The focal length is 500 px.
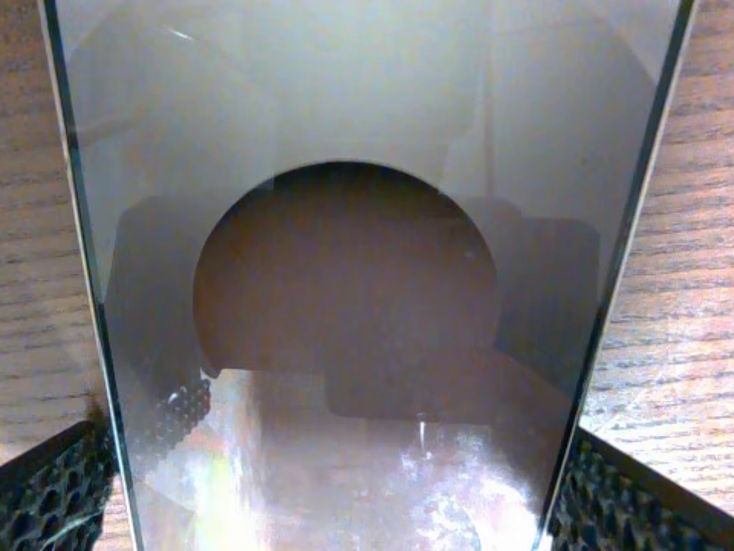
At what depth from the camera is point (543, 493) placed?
0.290 feet

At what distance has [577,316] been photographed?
77 millimetres

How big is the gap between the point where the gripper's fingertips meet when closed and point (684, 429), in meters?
0.068

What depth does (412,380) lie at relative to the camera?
8.0 cm

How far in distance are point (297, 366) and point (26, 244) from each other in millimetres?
48

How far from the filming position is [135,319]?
0.073m

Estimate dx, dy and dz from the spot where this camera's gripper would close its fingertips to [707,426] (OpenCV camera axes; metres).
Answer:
(0.072, -0.005, 0.003)

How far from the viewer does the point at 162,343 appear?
75 millimetres

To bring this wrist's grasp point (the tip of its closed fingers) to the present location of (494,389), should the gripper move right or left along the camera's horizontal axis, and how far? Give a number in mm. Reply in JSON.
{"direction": "right", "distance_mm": 28}

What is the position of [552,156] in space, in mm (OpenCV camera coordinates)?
(25, -16, 68)

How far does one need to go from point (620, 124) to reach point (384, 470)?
0.064 m

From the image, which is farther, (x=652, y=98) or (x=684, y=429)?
(x=684, y=429)

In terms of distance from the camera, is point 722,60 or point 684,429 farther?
point 684,429

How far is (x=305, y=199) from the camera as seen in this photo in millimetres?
68

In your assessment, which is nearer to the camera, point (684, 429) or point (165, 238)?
point (165, 238)

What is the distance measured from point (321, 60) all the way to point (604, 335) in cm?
6.6

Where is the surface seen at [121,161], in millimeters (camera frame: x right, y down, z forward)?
(-33, -15, 64)

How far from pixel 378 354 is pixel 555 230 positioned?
0.032 meters

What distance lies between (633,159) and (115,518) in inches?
4.14

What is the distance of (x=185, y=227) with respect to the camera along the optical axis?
68 millimetres

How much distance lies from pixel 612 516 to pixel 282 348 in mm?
52

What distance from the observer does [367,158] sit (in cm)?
6.6

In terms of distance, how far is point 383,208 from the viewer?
0.069 meters

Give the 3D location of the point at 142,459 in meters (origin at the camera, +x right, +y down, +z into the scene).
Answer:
(-0.039, 0.032, 0.083)
